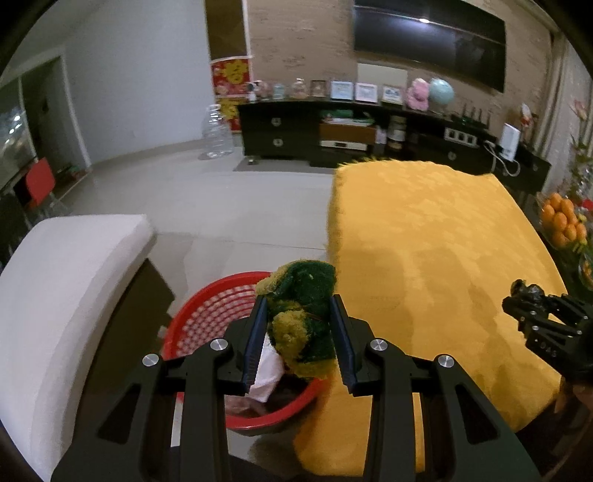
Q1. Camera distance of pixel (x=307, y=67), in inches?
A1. About 50.8 inches

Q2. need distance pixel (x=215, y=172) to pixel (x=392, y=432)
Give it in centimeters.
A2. About 163.5 centimeters

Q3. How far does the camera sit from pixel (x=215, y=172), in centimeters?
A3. About 146.0 centimeters

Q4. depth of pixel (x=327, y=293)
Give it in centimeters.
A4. About 11.6 centimeters

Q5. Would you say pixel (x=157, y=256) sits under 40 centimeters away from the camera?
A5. No

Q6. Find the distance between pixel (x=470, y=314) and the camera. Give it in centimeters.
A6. About 24.9 centimeters

